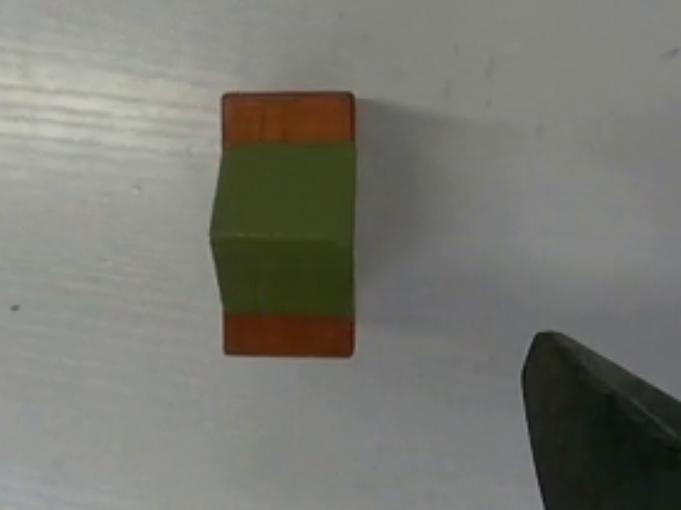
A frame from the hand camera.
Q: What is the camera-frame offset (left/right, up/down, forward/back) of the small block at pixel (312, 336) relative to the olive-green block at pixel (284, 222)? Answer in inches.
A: 0.2 inches right, 1.0 inches down and 0.6 inches forward
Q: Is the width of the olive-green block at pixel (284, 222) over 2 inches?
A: no
